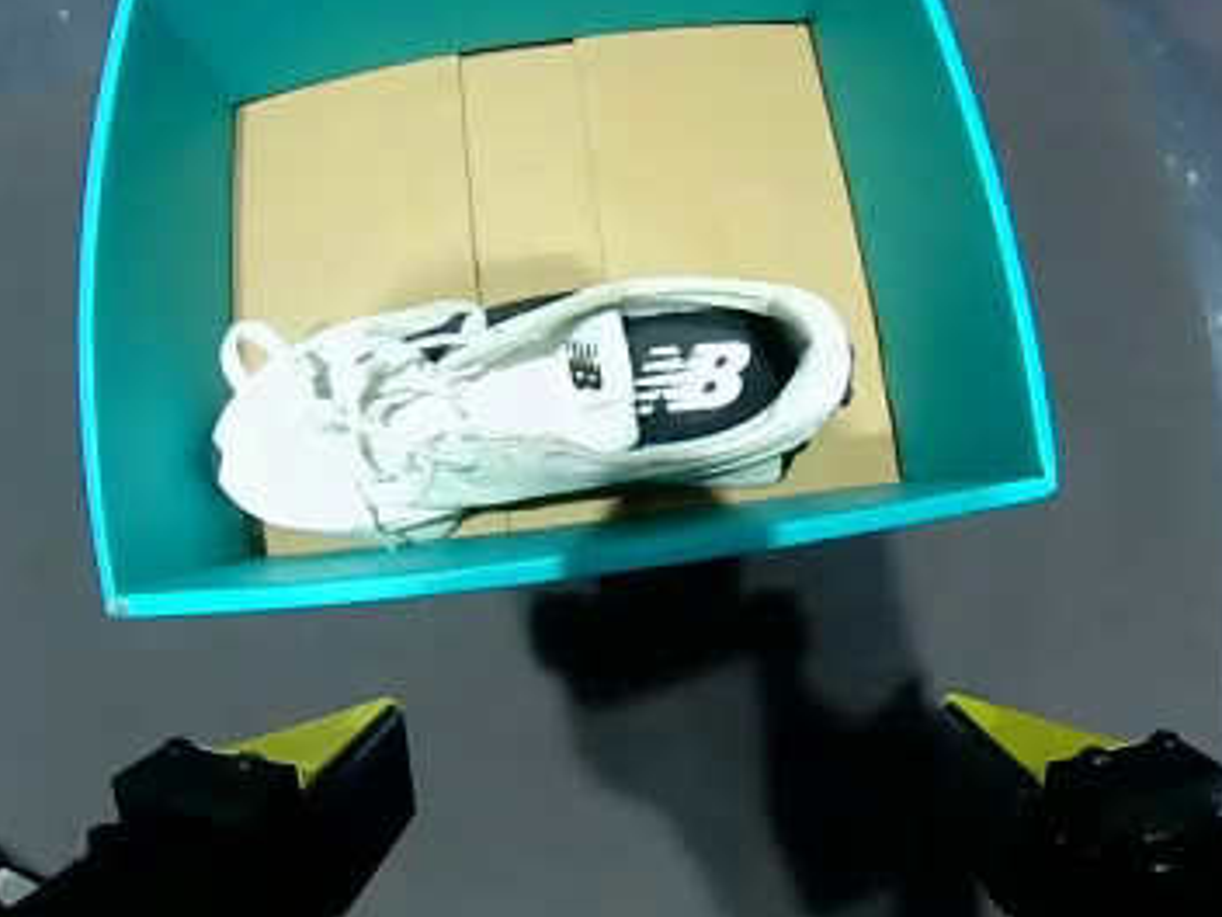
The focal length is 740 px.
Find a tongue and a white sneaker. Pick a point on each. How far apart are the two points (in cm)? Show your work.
Tongue: pixel (567, 394), depth: about 27.1 cm
White sneaker: pixel (404, 422), depth: about 27.7 cm
Difference in the image plane: about 6.7 cm
Depth difference = 27.7 - 27.1 = 0.6 cm
Total distance = sqrt(difference in the image plane^2 + depth difference^2) = sqrt(6.7^2 + 0.6^2) = 6.7 cm
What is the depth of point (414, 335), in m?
0.293
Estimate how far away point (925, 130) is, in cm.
29.4
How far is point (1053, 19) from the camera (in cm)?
42.9
